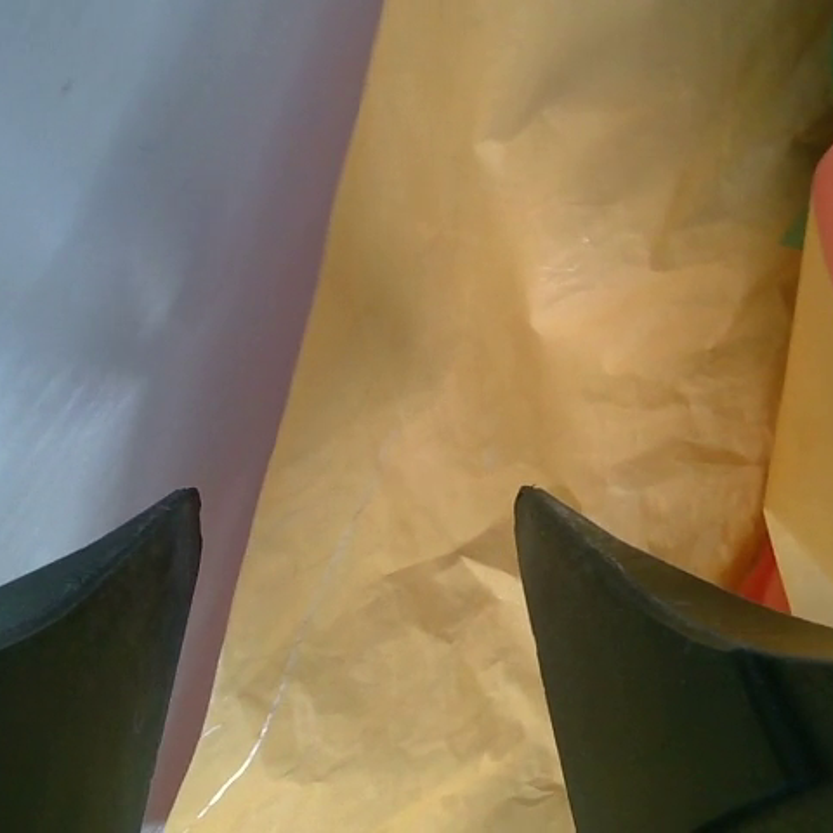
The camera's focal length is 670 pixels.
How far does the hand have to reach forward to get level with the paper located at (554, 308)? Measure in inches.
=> 1.9 in.
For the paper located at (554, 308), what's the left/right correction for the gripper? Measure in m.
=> Right: 0.053 m.
